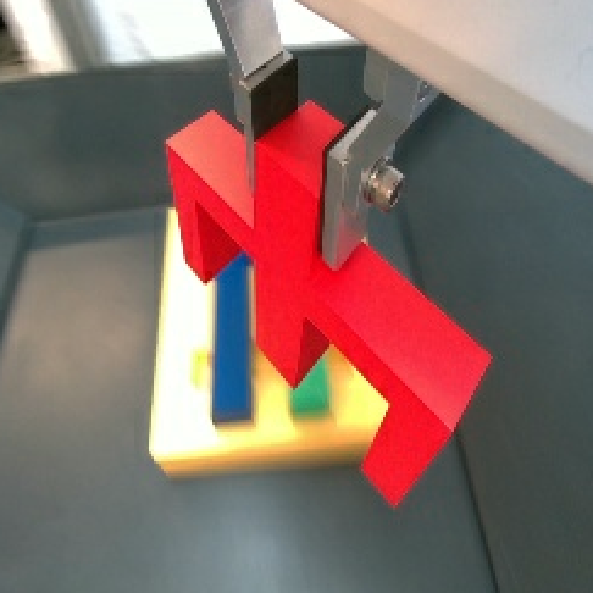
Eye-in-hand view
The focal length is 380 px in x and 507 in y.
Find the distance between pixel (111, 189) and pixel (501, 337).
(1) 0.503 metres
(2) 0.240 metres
1
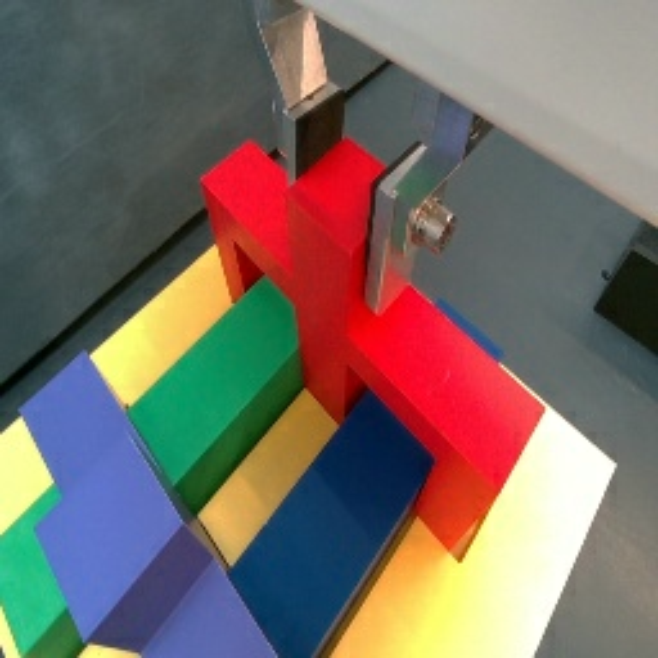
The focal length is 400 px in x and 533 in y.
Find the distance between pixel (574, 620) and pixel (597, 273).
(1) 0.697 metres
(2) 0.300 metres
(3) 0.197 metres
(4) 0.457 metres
3
